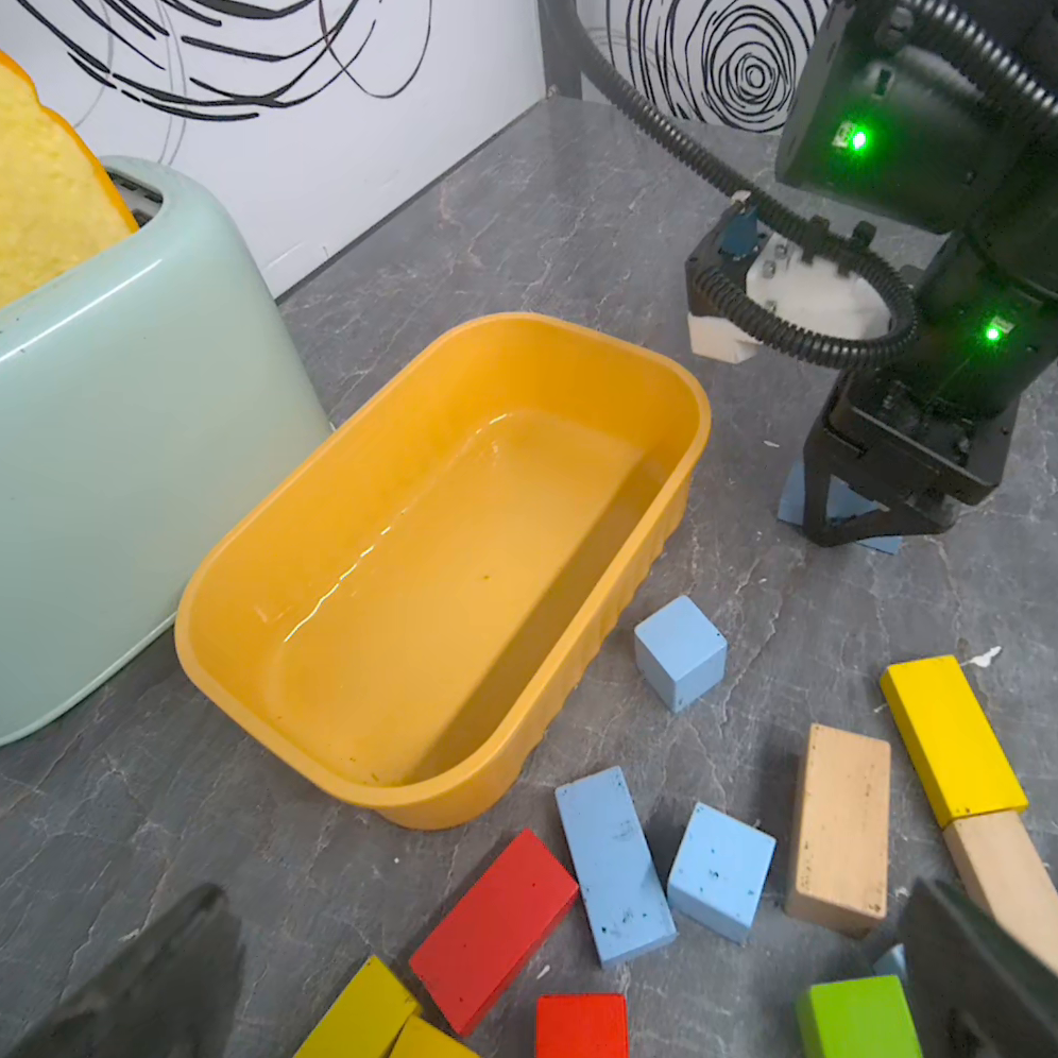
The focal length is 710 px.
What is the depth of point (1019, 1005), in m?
0.070
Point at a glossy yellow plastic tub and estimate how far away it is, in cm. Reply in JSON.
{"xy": [400, 614], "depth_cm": 35.9}
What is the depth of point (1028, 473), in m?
0.383
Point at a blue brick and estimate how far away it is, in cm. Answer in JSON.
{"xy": [599, 818], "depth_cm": 28.0}
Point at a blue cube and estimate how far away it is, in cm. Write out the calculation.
Pixel: (677, 645)
Opposite edges: (651, 616), (709, 688)
Size in pixels = √((709 - 651)² + (688 - 616)²) = 92 px
Physical size ≈ 3.8 cm
Distance from the camera = focal length × physical size / size in pixels = 710 × 3.8 / 92 = 29.3 cm
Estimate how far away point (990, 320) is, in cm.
24.9
